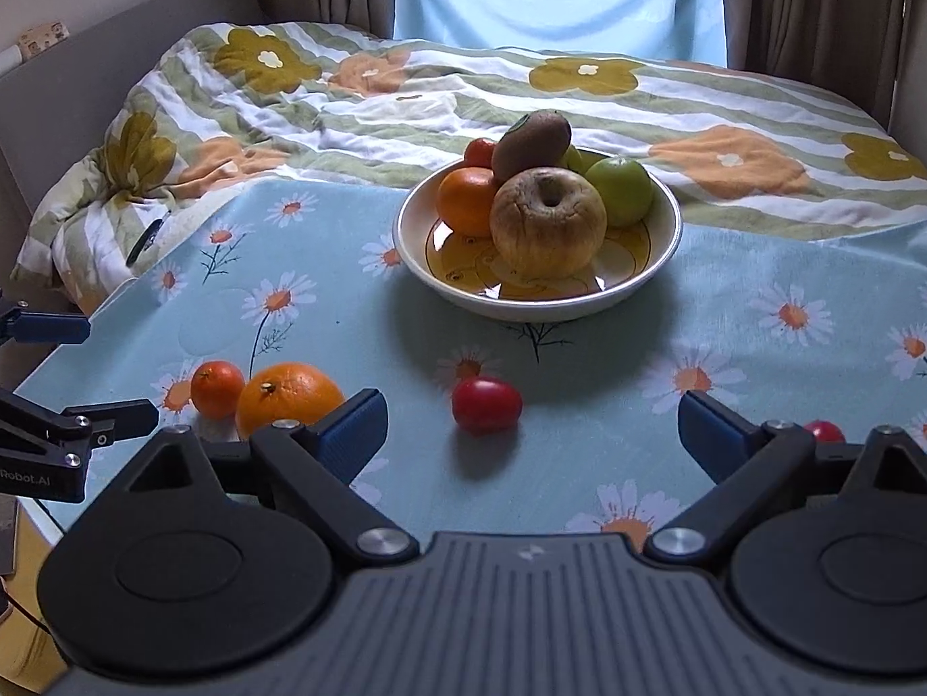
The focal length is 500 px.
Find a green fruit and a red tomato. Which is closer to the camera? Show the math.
Green fruit: pixel (619, 189), depth ≈ 34.4 cm
Red tomato: pixel (486, 405), depth ≈ 24.1 cm
Comparison: 24.1 < 34.4
Answer: red tomato
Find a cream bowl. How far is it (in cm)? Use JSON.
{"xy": [659, 259], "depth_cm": 29.5}
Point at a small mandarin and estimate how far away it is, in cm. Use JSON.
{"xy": [217, 388], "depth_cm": 24.3}
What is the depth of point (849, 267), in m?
0.336
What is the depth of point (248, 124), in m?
1.009
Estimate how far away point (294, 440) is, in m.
0.081
